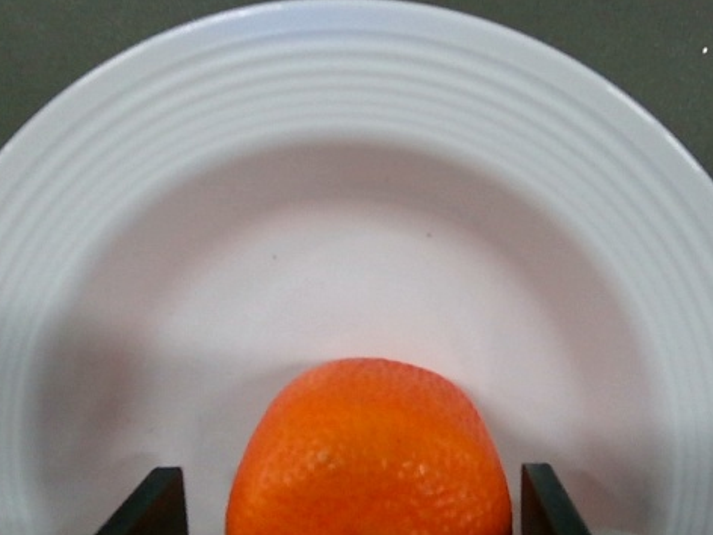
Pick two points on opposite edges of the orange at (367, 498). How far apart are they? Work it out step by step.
Real size ≈ 6.3 cm
Opposite edges: (230, 498), (509, 498)
Size in the image = 509 − 230 = 279 px
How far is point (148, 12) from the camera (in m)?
0.17
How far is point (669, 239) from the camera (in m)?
0.14
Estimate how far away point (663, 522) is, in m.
0.15
